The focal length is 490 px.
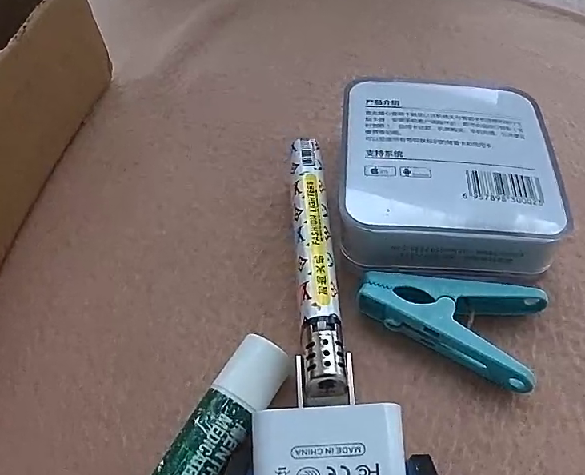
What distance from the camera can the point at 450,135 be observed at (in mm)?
150

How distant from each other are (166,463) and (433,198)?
0.331 ft

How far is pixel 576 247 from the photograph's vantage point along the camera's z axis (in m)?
0.150

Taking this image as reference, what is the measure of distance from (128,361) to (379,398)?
7.6 centimetres

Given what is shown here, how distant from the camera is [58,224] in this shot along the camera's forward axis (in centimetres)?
17.9

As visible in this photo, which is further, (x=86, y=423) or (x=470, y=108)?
(x=470, y=108)

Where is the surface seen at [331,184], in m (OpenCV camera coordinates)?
(0.013, -0.019, 0.173)

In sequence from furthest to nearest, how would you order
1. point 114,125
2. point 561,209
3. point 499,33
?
point 499,33
point 114,125
point 561,209

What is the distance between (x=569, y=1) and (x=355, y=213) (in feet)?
0.826

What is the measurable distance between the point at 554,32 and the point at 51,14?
0.245 meters

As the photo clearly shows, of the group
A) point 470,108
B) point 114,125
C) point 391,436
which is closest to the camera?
point 391,436

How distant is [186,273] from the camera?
0.518 feet

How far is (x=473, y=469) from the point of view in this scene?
0.113 metres

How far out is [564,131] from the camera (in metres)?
0.183

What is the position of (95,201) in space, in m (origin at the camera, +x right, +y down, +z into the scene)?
(-0.076, -0.016, 0.183)

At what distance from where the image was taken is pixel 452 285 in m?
0.132

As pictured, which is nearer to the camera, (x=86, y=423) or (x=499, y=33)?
(x=86, y=423)

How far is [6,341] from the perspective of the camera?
0.151 meters

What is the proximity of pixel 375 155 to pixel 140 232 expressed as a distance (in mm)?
85

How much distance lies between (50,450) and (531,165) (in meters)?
0.172

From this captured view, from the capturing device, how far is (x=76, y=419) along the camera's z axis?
0.133m

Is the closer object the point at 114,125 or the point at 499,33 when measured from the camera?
the point at 114,125

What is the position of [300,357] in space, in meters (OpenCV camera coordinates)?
(0.002, 0.031, 0.126)
